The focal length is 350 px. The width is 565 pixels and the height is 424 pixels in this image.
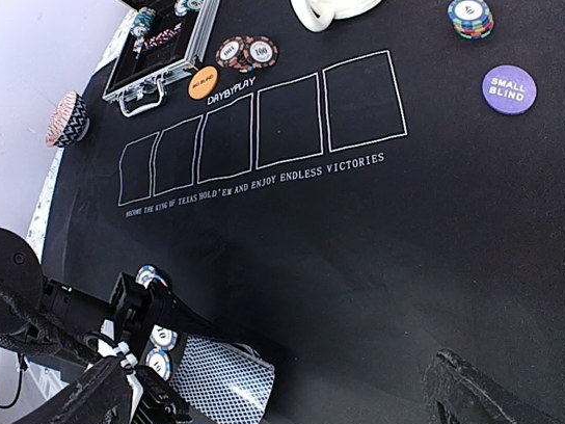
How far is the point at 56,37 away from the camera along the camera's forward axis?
0.624 meters

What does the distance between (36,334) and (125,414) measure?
0.150 m

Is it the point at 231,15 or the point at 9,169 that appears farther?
the point at 9,169

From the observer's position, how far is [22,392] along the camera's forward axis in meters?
0.491

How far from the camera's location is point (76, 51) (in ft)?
2.212

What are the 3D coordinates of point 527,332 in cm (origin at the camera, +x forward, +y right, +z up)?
(19.1, 16.5, -8.3)

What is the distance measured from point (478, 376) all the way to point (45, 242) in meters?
0.694

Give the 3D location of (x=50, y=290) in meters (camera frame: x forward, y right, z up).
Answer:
(0.212, -0.166, -0.058)

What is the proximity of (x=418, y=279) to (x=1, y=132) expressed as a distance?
0.809 meters

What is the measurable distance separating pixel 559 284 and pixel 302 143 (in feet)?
0.809

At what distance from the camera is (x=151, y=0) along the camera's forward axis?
54.4cm

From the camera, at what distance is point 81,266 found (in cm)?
46.1

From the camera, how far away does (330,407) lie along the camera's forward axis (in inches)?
9.57

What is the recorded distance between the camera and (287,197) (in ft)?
1.040

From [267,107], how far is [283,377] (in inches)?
10.33

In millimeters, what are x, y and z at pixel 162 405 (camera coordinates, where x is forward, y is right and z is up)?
(169, -65, -108)

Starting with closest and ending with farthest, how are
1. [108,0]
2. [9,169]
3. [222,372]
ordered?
[222,372], [9,169], [108,0]

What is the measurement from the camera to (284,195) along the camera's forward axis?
319 millimetres

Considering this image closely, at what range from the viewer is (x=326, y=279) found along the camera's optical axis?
277 millimetres

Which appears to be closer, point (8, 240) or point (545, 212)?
point (8, 240)

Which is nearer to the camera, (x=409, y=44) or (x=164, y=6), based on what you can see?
(x=409, y=44)

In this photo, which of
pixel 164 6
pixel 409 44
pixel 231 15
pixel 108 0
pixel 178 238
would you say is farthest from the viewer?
pixel 108 0

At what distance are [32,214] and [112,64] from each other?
39.2 cm
